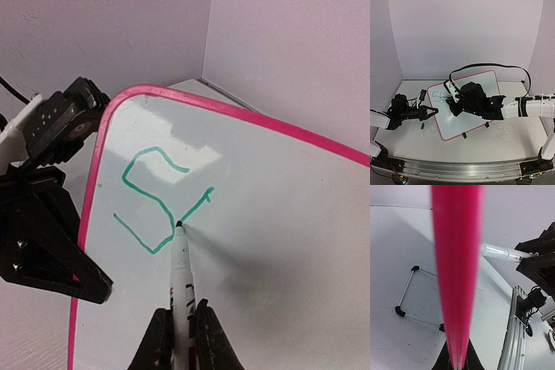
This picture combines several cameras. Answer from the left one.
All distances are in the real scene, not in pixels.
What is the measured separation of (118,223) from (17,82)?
0.447 meters

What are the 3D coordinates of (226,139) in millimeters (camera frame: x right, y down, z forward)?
(19, -21, 121)

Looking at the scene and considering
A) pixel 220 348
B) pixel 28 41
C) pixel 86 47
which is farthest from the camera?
pixel 86 47

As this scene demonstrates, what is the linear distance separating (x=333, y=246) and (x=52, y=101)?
0.537ft

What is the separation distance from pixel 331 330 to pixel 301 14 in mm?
557

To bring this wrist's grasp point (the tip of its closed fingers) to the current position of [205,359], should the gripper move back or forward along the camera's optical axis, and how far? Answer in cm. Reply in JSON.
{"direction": "back", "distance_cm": 3.3}

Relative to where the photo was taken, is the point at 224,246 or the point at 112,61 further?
the point at 112,61

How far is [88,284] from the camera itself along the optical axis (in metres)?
0.147

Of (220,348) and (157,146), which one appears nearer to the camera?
(220,348)

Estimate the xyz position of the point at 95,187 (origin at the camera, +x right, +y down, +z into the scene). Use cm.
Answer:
(-4.9, 0.1, 14.0)

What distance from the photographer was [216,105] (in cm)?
11.9

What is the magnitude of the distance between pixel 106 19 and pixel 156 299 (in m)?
0.530

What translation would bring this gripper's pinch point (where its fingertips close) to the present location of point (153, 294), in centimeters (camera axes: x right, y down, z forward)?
(-2.0, 1.2, 5.2)

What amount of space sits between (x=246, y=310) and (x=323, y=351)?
0.063 m

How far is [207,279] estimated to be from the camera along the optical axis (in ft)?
0.446

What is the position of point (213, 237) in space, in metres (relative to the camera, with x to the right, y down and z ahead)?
(0.014, 0.026, 0.131)

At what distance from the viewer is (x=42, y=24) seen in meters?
0.375

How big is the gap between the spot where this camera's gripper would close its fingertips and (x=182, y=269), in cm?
2.1

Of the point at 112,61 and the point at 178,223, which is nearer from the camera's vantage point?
the point at 178,223

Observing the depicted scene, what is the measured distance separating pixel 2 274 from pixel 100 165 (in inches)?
4.23

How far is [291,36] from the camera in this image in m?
0.482

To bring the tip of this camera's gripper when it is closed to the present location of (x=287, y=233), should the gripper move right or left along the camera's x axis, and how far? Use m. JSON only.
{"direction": "right", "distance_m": 0.049}

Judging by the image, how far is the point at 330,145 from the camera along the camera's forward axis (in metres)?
0.111

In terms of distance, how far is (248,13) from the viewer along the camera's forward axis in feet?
1.742

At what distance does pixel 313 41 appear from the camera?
1.472 feet

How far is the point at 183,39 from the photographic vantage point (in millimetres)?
625

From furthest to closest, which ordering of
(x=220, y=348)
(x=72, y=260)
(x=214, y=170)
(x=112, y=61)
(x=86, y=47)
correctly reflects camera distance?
1. (x=112, y=61)
2. (x=86, y=47)
3. (x=72, y=260)
4. (x=214, y=170)
5. (x=220, y=348)
